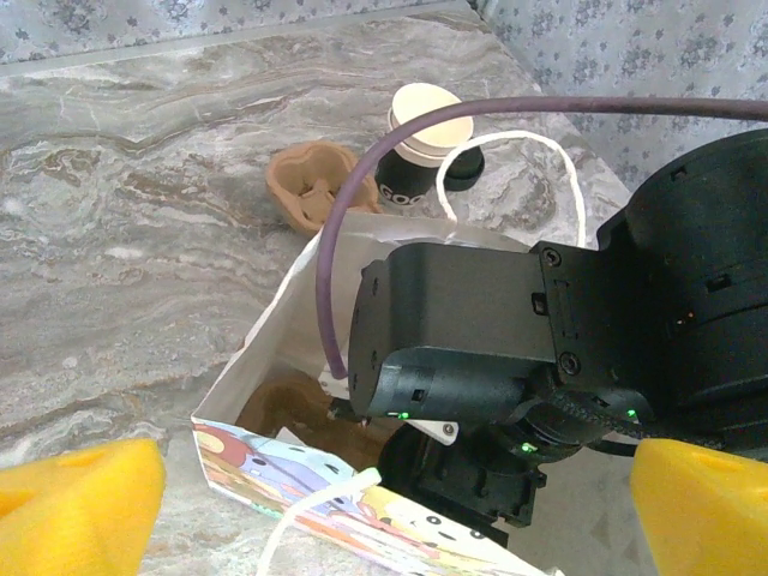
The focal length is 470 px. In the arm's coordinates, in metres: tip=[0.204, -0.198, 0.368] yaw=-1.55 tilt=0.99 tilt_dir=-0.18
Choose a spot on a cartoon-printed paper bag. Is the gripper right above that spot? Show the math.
Cartoon-printed paper bag: pixel (430, 551)
Going straight down, the gripper lands at: (277, 530)
Error right in the picture ≈ 0.065 m
Error up in the picture ≈ -0.015 m
Picture right, in the arm's axes = (cos(yaw), sin(yaw)) = (cos(-1.55), sin(-1.55)) = (0.021, -1.000)
Picture up, in the arm's axes = (-sin(yaw), cos(yaw)) = (1.000, 0.021)
Move = error right × picture right + error up × picture up = 0.065 × (0.021, -1.000) + (-0.015) × (1.000, 0.021) = (-0.014, -0.065) m
Goal = tip + move = (0.204, -0.198) + (-0.014, -0.065) = (0.190, -0.263) m
Distance to move = √((-0.014)² + (-0.065)²) = 0.066 m
Lined up (within 0.02 m)? 0.066 ≥ 0.02, so no
